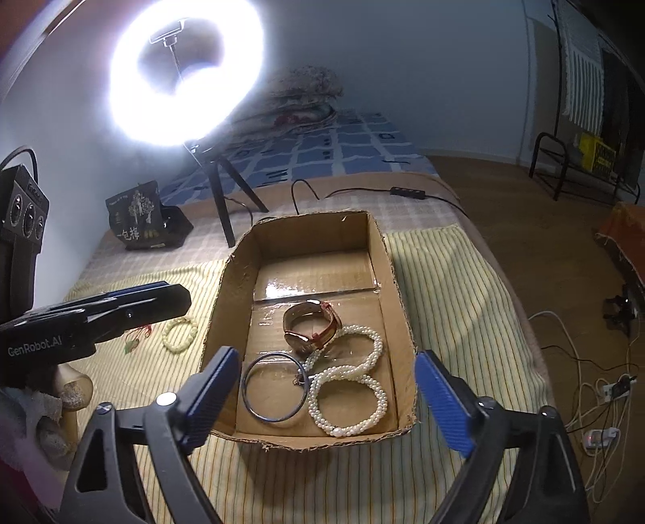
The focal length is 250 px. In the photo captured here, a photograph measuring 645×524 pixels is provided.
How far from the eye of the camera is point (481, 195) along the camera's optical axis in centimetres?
105.6

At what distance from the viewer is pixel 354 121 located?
3.532 ft

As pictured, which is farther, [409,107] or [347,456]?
[409,107]

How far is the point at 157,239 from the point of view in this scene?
16.75 inches

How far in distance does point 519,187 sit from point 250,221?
1.555 m

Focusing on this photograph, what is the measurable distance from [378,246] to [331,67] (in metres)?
1.474

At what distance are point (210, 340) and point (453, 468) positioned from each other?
0.253 m

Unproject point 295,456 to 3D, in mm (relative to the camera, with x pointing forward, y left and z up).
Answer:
(180, 26, -156)

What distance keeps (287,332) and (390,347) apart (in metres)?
0.104

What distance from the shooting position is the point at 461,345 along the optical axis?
0.226m

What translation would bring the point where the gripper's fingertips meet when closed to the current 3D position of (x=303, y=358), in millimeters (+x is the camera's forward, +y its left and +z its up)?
(115, 22, -43)

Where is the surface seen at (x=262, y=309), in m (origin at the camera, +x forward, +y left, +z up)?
(0.296, 0.076, -0.036)

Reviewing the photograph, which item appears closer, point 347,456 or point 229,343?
point 347,456

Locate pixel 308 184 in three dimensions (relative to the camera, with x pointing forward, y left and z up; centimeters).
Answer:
(52.9, 3.4, 21.4)

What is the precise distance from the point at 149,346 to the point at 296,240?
0.263 m

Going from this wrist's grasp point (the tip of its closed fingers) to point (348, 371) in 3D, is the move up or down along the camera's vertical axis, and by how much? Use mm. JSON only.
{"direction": "down", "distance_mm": 45}

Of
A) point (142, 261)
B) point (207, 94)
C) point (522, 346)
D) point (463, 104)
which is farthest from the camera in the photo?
point (463, 104)

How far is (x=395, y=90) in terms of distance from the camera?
1.157m

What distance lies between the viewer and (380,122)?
101.9 cm

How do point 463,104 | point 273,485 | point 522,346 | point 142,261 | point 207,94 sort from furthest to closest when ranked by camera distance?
point 463,104 > point 142,261 > point 207,94 > point 522,346 > point 273,485

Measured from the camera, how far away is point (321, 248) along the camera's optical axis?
345 mm

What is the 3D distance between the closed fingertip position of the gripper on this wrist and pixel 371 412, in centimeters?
11.2

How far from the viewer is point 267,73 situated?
0.774m

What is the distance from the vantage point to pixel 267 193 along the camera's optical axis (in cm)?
53.0

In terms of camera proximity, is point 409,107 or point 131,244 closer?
point 131,244

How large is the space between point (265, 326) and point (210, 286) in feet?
0.418

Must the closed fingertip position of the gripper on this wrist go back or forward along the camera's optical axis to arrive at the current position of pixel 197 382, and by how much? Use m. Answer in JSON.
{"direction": "back", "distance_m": 0.051}
